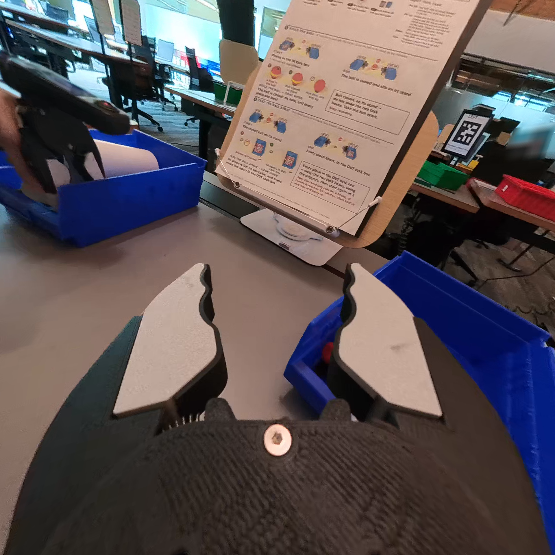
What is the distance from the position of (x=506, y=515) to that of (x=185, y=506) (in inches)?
2.33

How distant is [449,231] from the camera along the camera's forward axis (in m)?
1.71

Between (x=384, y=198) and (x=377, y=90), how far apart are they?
168 mm

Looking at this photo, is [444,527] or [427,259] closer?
[444,527]

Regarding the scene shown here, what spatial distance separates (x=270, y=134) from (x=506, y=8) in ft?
23.70

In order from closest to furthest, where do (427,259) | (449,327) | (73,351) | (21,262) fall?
1. (73,351)
2. (21,262)
3. (449,327)
4. (427,259)

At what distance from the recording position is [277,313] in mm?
358

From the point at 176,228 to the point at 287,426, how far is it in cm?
47.4

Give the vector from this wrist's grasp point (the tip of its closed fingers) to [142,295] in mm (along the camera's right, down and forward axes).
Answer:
(-187, 32, 176)

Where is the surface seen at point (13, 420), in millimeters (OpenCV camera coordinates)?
(-219, 119, 193)

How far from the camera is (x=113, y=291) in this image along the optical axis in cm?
31.3

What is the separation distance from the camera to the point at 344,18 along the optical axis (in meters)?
0.38

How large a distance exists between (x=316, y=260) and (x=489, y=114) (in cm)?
249.4

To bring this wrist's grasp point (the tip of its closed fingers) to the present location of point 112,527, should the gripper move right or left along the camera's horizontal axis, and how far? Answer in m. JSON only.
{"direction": "left", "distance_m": 0.028}

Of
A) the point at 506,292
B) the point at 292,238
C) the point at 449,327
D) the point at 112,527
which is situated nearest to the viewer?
the point at 112,527

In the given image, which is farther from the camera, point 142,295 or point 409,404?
point 142,295

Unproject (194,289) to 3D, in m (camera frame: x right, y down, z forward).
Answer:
(-0.036, 0.005, 0.102)

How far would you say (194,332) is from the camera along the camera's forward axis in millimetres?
81

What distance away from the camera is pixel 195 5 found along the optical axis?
181.94 inches

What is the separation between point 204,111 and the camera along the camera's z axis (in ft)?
6.36

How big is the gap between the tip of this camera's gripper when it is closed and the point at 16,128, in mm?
355

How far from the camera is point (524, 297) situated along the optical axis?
88.24 inches

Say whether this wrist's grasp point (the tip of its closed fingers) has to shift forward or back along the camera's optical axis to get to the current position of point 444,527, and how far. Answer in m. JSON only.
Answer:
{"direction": "back", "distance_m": 0.105}

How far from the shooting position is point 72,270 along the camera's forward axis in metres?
0.32

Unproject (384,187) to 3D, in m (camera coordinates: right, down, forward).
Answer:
(0.171, -0.144, 0.373)

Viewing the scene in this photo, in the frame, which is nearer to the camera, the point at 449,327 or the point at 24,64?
the point at 24,64

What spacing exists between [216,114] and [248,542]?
243.3 cm
